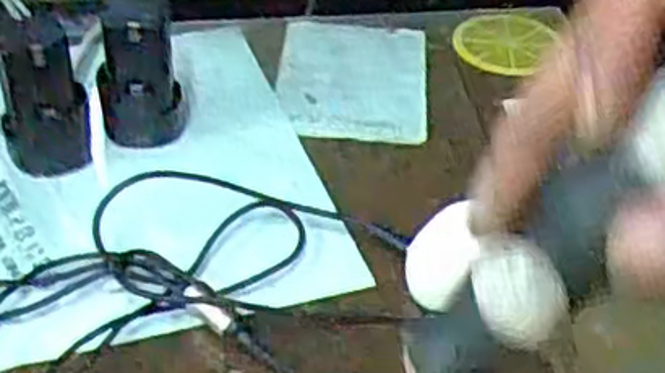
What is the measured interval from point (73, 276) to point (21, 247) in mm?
55

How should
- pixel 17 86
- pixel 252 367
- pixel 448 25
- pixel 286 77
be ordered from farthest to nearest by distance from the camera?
pixel 448 25, pixel 286 77, pixel 17 86, pixel 252 367

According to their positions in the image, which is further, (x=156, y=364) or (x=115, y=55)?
(x=115, y=55)

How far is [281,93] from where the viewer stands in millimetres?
723

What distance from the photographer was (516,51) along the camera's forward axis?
0.76 m

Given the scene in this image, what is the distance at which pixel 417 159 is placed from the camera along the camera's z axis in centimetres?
67.9

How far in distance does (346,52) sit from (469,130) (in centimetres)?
11.2

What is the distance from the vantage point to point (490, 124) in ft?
2.37

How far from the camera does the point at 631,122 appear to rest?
203mm

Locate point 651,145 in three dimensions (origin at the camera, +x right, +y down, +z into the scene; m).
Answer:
(0.064, -0.008, 0.202)

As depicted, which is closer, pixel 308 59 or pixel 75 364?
pixel 75 364

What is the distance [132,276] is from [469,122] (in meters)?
0.28

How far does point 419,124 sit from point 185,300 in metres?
0.23

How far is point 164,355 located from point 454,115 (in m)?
0.30

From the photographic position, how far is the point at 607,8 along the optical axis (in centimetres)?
83.2

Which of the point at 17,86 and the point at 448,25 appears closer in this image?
the point at 17,86

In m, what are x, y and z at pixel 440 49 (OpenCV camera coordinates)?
(0.080, -0.101, 0.755)

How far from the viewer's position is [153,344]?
53.4 centimetres

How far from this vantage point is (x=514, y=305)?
221 millimetres

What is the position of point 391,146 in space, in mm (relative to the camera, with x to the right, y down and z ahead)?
(39, -26, 681)

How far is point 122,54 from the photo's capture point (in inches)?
25.23

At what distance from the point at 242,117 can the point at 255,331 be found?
0.691 feet

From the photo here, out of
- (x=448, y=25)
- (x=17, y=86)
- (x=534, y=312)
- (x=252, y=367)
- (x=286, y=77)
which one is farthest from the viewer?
(x=448, y=25)
